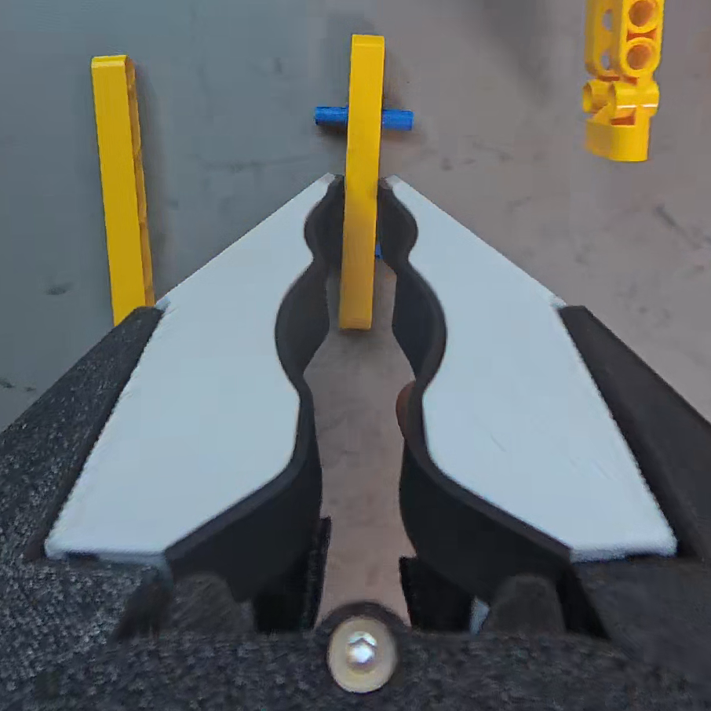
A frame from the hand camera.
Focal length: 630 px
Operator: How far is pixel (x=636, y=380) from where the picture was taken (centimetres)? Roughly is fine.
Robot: roughly 8 centimeters
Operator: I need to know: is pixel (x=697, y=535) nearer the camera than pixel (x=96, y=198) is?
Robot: yep
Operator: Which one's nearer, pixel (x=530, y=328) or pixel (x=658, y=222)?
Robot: pixel (x=530, y=328)
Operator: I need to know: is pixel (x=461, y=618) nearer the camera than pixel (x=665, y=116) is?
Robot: nope
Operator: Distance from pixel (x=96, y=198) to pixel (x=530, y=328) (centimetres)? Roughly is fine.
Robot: roughly 12 centimeters
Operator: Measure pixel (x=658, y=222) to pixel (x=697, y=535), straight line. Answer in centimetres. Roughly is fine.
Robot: roughly 11 centimeters
